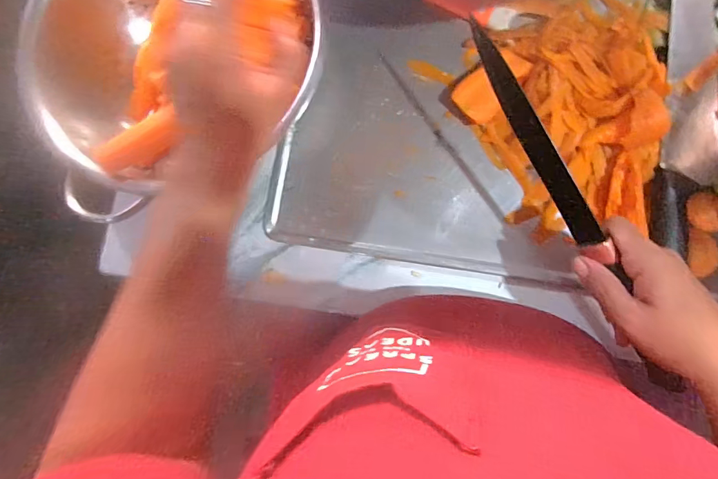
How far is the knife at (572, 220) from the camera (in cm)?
31.3
